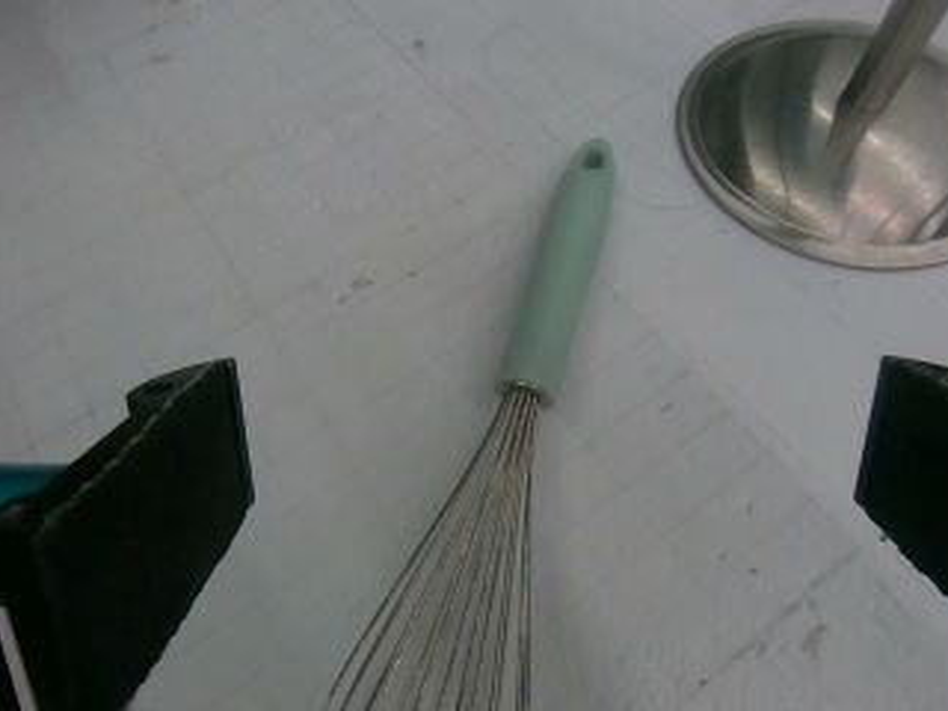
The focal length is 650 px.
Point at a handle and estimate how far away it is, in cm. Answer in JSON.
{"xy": [576, 217], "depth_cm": 24.2}
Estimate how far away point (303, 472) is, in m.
0.22
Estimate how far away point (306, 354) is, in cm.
24.3
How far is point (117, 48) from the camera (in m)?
0.34
